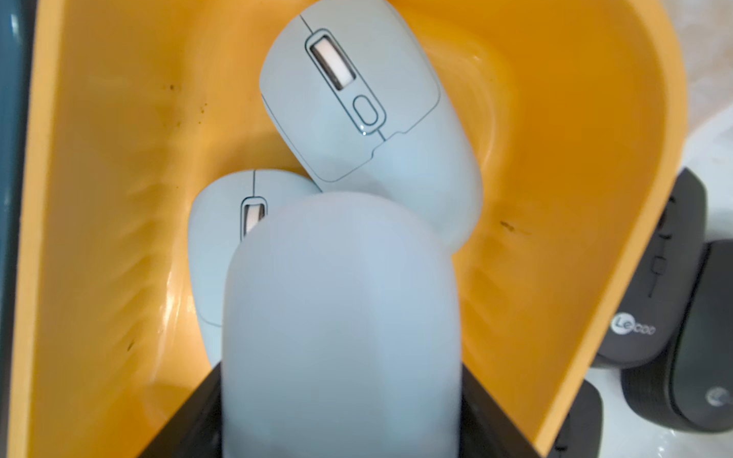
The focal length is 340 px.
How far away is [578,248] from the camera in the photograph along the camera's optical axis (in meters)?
0.116

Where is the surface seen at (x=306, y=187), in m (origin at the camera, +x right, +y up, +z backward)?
(-0.023, 0.015, -0.127)

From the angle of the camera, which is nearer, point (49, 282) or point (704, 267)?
point (49, 282)

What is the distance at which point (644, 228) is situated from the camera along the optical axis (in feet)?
0.330

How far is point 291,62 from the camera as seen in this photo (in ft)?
0.358

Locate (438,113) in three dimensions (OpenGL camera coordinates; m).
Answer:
(0.023, 0.035, -0.110)

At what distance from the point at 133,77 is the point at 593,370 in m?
0.249

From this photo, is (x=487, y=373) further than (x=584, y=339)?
Yes

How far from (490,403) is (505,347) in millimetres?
58

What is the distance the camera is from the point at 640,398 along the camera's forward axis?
0.193m

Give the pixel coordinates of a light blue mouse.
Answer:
[338,278]

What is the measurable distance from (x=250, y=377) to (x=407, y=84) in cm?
8.8

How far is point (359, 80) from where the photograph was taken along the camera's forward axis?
0.349 feet

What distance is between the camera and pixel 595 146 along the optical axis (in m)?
0.114

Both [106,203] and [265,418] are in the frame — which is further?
[106,203]

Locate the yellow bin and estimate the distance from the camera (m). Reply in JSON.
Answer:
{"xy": [115, 107], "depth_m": 0.096}

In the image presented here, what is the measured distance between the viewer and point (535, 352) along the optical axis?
126 millimetres

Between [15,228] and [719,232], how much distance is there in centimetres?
28.6

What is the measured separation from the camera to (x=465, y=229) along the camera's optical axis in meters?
0.130
